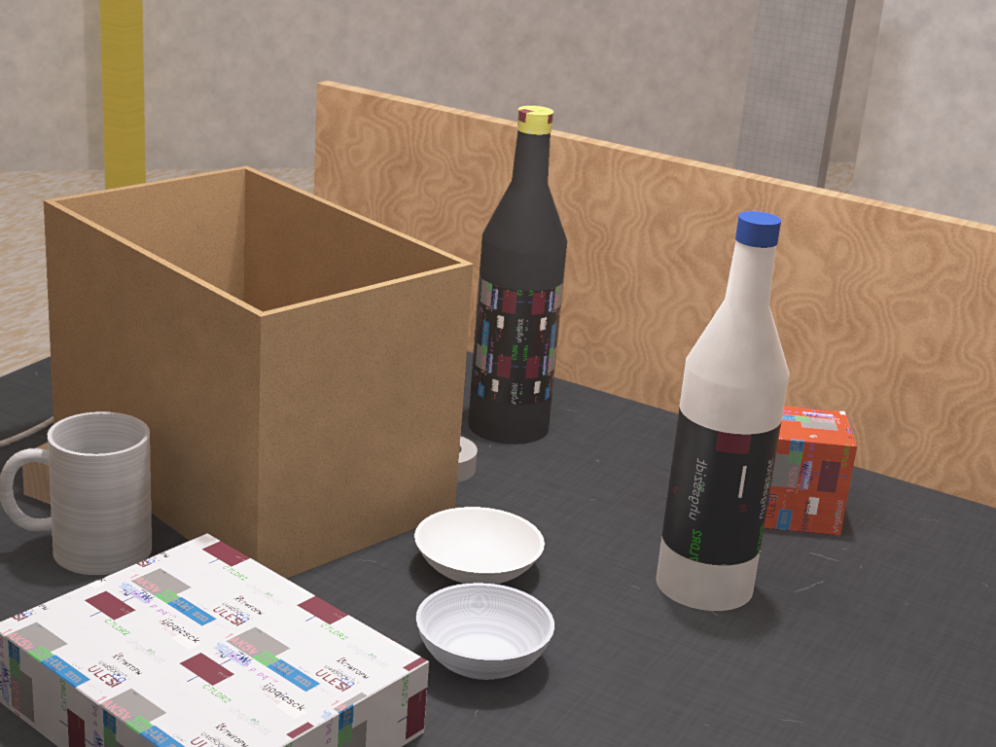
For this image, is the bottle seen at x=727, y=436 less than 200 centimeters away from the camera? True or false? true
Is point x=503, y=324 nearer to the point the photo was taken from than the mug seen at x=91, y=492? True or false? false
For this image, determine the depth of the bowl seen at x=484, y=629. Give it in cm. about 110.4 centimeters
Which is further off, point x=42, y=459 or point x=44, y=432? point x=44, y=432
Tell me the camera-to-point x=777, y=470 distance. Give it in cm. about 126.6 centimeters
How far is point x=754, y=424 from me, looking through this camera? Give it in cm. about 110.3 centimeters
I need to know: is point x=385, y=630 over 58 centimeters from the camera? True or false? true
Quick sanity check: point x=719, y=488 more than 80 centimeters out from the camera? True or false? true
